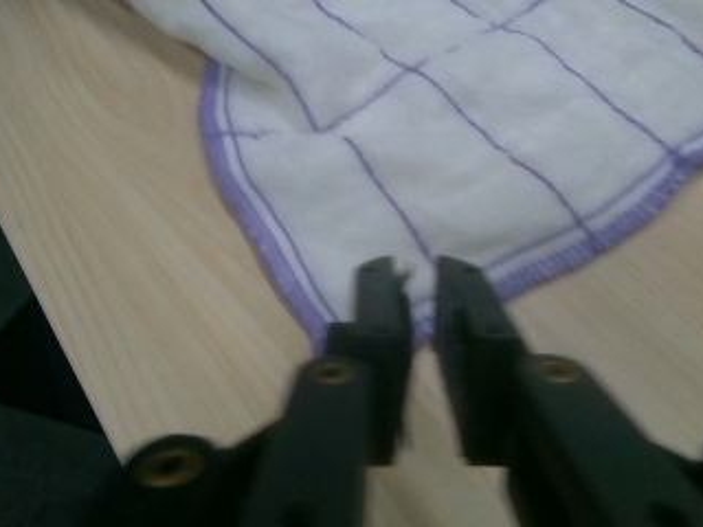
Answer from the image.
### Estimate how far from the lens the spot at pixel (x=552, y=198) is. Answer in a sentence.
From the viewpoint of this photo, the spot at pixel (x=552, y=198) is 153 mm away.

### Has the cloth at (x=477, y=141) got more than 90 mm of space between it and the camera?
yep

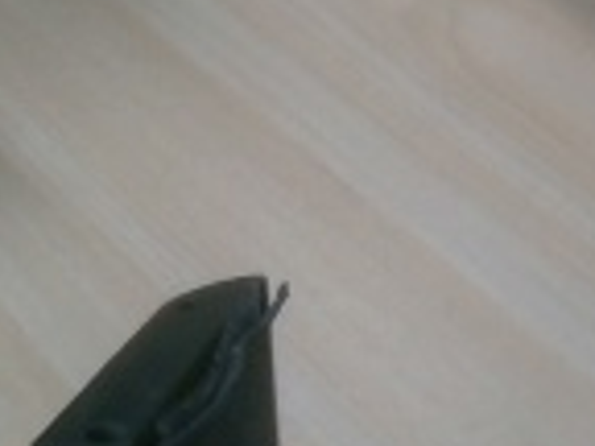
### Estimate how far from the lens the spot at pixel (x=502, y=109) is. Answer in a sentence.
From the viewpoint of this photo, the spot at pixel (x=502, y=109) is 238 mm away.

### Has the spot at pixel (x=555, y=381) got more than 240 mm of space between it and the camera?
nope

